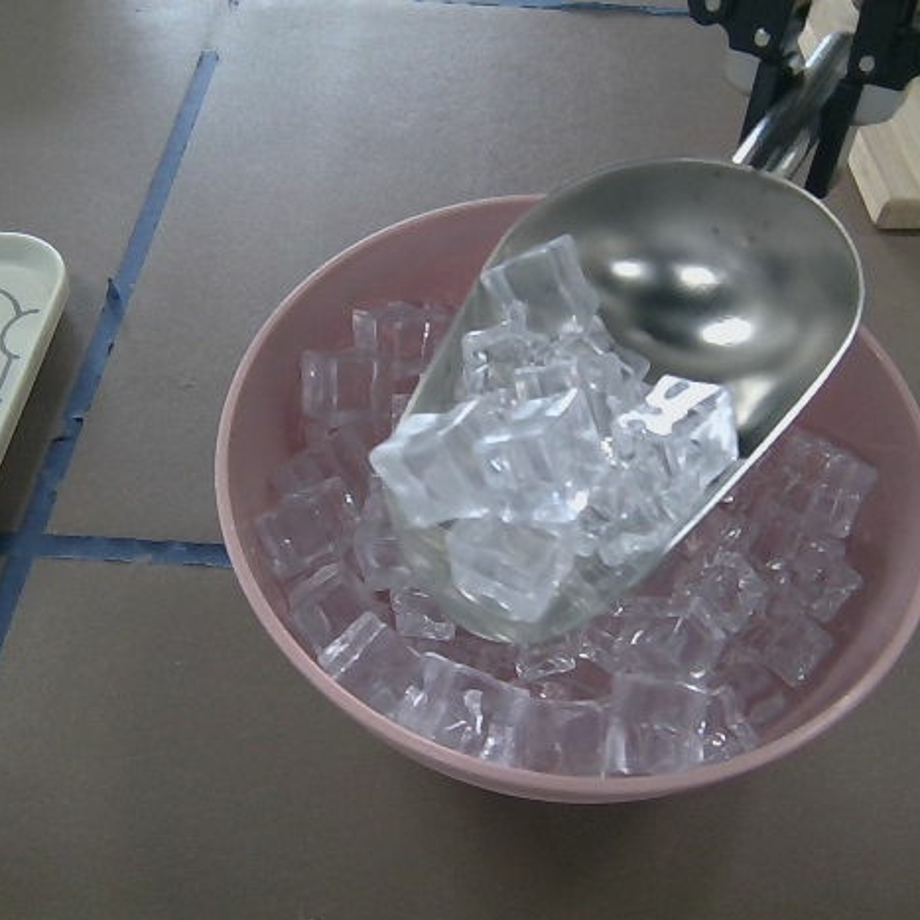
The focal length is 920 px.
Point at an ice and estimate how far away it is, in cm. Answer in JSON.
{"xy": [501, 560], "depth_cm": 21.6}
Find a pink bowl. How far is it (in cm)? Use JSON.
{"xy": [426, 257], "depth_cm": 31.1}
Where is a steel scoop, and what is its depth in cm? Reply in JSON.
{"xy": [723, 270], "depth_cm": 25.3}
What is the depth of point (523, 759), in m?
0.24
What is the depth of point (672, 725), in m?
0.25
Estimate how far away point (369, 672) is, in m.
0.25
